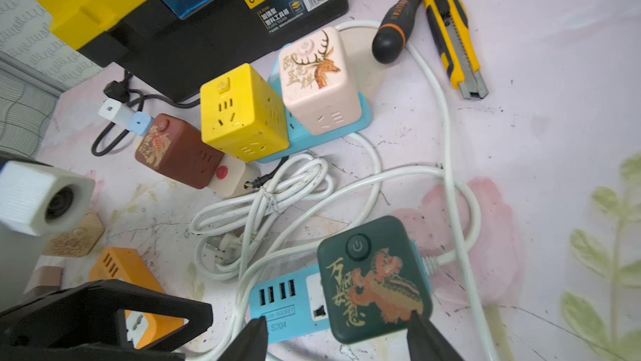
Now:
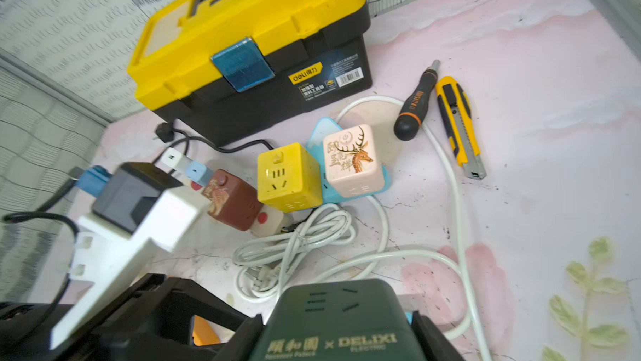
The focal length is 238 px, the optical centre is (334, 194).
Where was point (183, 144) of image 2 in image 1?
[138, 103]
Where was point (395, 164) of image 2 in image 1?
[377, 97]
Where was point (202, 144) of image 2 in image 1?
[159, 101]
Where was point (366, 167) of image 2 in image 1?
[332, 80]
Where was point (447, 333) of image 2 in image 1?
[439, 287]
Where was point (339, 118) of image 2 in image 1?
hidden
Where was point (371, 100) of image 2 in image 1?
[348, 27]
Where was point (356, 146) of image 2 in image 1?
[319, 55]
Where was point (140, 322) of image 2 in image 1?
moved
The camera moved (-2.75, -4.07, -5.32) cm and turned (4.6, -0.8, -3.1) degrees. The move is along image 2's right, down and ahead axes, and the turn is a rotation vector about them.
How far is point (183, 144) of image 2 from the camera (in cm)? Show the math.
Match in image 1: (138, 103)
Lens distortion: small, but non-square pixels can throw off triangulation
Depth by eye ≈ 54.3 cm
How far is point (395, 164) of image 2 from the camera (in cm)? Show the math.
Match in image 1: (377, 97)
Lens distortion: small, but non-square pixels can throw off triangulation
Depth by eye ≈ 33.8 cm
